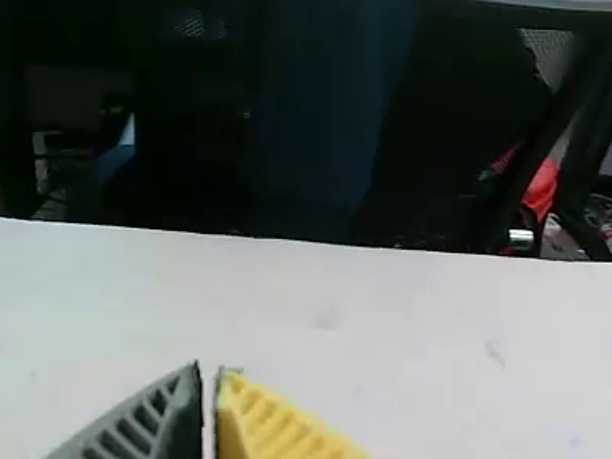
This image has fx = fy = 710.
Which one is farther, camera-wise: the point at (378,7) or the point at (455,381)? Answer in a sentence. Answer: Depth comparison of the point at (378,7) and the point at (455,381): the farther is the point at (378,7).
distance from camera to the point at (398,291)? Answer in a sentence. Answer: Seen from the camera, the point at (398,291) lies at a depth of 49.7 centimetres.
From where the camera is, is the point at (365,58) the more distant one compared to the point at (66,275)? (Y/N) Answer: Y.
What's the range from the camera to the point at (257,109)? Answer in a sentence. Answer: Looking through the camera, the point at (257,109) is about 73.7 centimetres away.
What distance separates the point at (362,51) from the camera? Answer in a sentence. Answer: The picture puts the point at (362,51) at a depth of 70.4 centimetres.
